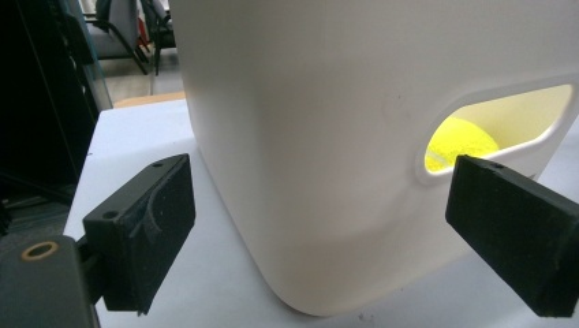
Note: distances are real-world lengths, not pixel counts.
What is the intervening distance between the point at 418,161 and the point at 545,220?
47 mm

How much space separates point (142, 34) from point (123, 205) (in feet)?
8.39

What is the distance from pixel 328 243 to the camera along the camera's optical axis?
12.2cm

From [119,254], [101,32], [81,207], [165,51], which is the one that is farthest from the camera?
[165,51]

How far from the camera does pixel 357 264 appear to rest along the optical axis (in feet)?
0.45

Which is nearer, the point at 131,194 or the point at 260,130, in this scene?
the point at 131,194

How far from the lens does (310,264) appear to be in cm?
12.9

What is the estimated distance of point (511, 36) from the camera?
99mm

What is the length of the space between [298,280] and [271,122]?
81 millimetres

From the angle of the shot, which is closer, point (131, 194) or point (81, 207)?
point (131, 194)

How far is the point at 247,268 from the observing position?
190 mm

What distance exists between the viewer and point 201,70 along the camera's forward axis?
0.17m

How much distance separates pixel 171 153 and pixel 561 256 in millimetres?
288

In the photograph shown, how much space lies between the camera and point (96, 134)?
0.32m

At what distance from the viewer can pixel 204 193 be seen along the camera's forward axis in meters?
0.25

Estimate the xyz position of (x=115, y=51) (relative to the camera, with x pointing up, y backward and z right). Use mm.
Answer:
(734, -1910, -1132)

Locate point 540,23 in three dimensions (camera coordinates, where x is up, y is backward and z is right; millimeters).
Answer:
(49, -103, 87)
